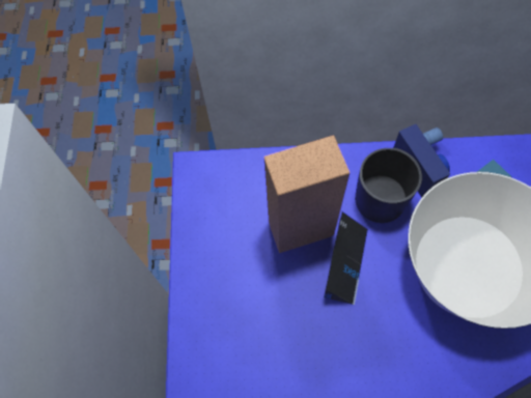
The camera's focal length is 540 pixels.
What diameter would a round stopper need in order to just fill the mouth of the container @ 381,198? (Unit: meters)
0.064
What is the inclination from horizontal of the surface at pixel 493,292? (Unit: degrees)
0
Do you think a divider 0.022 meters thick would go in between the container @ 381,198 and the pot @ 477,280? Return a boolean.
False
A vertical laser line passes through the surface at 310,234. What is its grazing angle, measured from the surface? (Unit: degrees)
0
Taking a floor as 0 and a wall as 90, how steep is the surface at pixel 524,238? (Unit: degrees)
72
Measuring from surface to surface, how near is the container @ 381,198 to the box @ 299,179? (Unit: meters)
0.036
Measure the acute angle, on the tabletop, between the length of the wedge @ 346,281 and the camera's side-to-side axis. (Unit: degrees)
76
